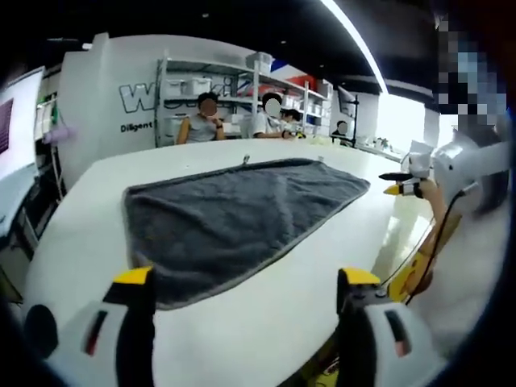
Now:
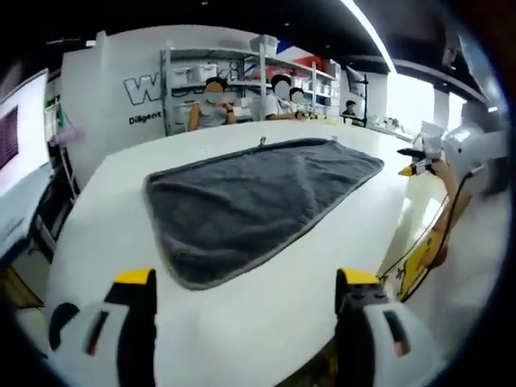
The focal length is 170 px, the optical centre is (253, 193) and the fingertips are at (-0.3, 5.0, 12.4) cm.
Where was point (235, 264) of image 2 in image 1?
[200, 288]
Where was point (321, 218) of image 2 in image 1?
[297, 243]
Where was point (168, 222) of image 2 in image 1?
[141, 238]
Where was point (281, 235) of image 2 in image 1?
[253, 259]
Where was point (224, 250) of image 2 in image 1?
[190, 272]
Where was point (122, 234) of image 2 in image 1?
[98, 245]
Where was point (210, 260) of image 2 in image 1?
[176, 281]
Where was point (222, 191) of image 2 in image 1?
[198, 210]
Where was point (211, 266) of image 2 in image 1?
[178, 286]
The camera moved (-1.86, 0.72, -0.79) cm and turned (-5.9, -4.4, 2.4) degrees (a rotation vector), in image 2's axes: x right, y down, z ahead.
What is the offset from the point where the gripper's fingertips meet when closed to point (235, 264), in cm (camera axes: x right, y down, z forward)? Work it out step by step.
Match in image 1: (200, 288)
Lens distortion: too large to triangulate
Depth ≈ 17.7 cm
Right of the camera ≈ -2.0 cm
Down from the camera ≈ 7.9 cm
From the fingertips = (right, down, depth) - fingertips = (-2.0, 7.9, 17.7) - (-0.3, 5.0, 12.4) = (-1.7, 2.9, 5.3) cm
Between the fingers? no
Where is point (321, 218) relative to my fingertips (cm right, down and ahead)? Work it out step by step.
Match in image 1: (297, 243)
Lens distortion: small
With the camera's turn undone = (297, 243) rotated by (5.9, 4.4, -2.4) degrees = (312, 223)
Parallax in x = 312 - 321 = -9 px, too small to triangulate
Depth ≈ 24.6 cm
Right of the camera ≈ 10.5 cm
Down from the camera ≈ 3.9 cm
From the fingertips = (right, down, depth) - fingertips = (10.5, 3.9, 24.6) - (-0.3, 5.0, 12.4) = (10.8, -1.1, 12.2) cm
Between the fingers? no
